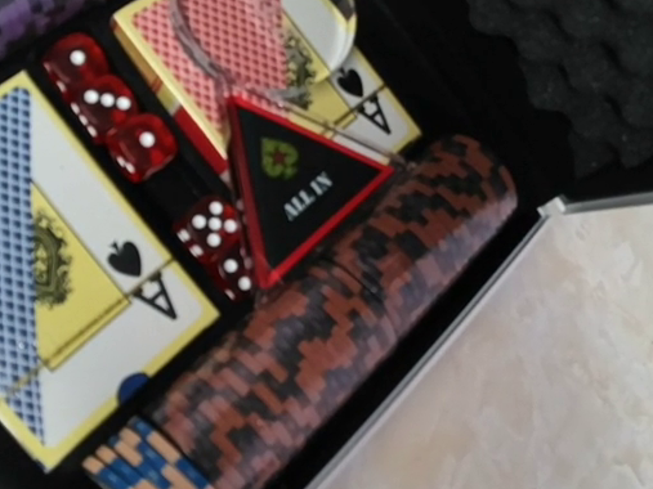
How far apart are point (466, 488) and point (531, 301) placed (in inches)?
3.26

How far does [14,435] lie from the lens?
15.8 centimetres

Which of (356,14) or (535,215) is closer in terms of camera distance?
(356,14)

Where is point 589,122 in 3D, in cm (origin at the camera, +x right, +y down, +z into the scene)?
(9.1, -4.2, 21.6)

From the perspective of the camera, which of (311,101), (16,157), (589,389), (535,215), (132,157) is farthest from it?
(589,389)

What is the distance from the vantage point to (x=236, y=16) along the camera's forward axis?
0.652ft

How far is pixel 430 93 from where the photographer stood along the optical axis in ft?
0.735

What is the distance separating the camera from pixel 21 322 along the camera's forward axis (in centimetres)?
16.3

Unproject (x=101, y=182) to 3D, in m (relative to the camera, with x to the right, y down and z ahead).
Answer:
(-0.063, -0.017, 0.178)

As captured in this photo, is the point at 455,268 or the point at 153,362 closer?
the point at 153,362

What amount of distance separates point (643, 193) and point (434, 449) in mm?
120

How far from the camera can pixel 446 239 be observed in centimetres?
20.3

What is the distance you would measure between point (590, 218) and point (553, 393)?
0.279ft

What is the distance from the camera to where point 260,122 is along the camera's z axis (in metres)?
0.197

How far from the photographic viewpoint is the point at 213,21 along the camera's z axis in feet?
0.641

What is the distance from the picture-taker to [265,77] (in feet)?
0.657

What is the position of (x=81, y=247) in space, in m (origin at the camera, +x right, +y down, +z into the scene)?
(-0.067, 0.001, 0.173)

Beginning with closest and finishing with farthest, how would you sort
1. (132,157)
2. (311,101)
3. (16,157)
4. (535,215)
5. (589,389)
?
(16,157)
(132,157)
(311,101)
(535,215)
(589,389)

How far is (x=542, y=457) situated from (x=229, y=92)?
0.195m

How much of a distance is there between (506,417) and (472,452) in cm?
2.2

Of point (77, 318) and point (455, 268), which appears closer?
point (77, 318)

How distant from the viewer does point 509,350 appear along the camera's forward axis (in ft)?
0.866

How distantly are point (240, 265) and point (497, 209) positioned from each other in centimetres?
8.7
